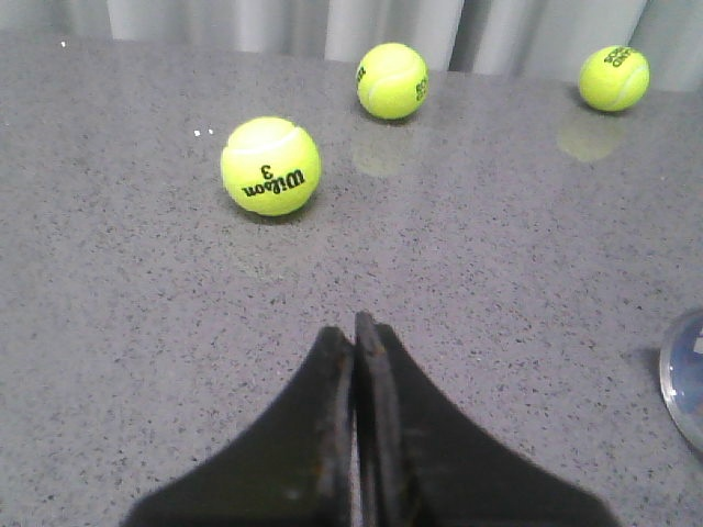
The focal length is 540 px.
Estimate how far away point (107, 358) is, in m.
0.29
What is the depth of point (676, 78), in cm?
67.0
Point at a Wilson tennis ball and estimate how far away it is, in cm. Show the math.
Location: (613, 79)
Edges: (614, 46), (614, 111)
Span in pixels = 111 - 46 = 65 px
True span: about 6.5 cm
Depth = focal length * true span / span in pixels = 540 * 6.5 / 65 = 54.0 cm
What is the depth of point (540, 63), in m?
0.65
